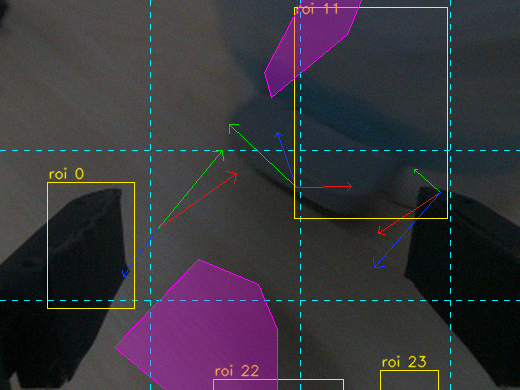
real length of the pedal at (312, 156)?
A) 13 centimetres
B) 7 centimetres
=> B)
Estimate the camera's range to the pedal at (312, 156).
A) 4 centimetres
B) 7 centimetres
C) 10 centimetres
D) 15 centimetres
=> D)
